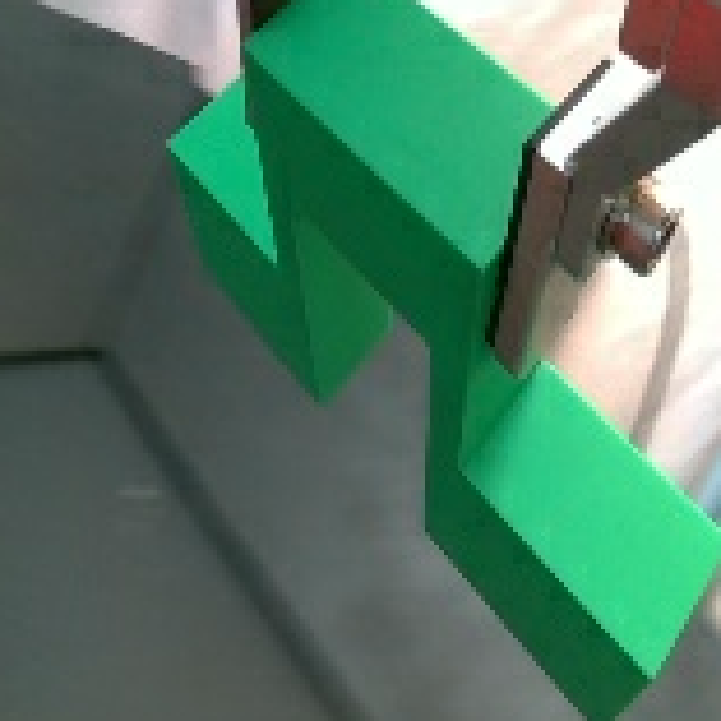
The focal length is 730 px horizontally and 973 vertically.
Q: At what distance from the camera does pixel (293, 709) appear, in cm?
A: 45.0 cm
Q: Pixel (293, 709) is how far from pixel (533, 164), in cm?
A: 39.6 cm
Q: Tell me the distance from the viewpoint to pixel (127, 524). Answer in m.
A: 0.478 m
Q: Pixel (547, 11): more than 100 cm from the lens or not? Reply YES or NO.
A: NO
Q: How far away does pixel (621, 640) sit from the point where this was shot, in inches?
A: 5.9 in
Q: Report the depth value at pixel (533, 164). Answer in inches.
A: 4.1 in
